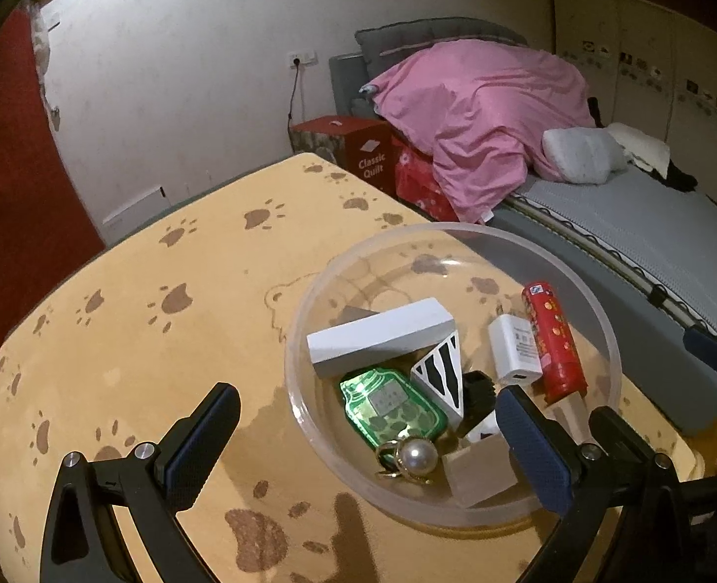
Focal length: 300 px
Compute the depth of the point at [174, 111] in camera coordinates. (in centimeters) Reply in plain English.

In camera coordinates, the point at [174, 111] has a depth of 112.2cm.

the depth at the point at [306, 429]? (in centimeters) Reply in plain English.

From the viewpoint of this photo, the point at [306, 429] is 14.9cm away.

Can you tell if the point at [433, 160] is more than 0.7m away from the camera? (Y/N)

Y

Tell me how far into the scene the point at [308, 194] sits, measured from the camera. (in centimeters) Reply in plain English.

In camera coordinates, the point at [308, 194] has a depth of 38.3cm.

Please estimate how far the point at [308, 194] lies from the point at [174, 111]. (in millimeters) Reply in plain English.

The point at [174, 111] lies at a distance from the point at [308, 194] of about 1370mm.

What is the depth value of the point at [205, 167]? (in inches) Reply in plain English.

The estimated depth of the point at [205, 167] from the camera is 54.8in.

